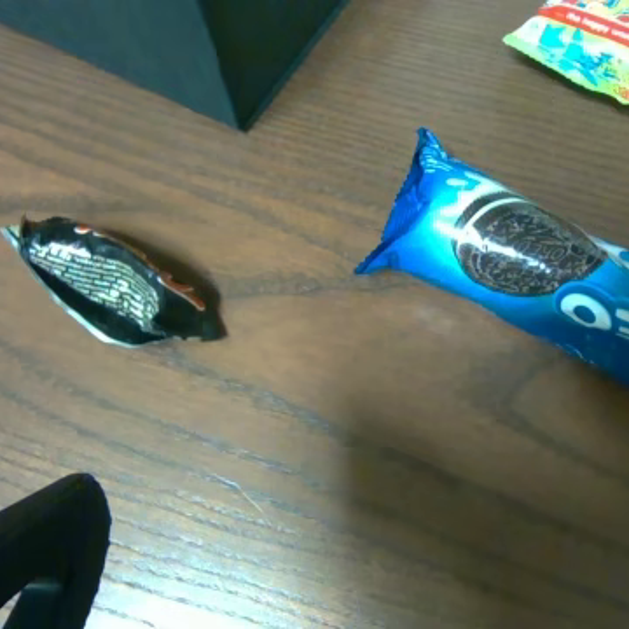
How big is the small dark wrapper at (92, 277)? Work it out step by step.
Actual size: about 7.8 cm
Endpoints: (7, 227), (189, 336)
Apparent size = sqrt((189 - 7)^2 + (336 - 227)^2) = 212 px
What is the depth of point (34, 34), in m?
0.258
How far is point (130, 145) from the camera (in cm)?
24.4
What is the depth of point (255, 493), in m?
0.192
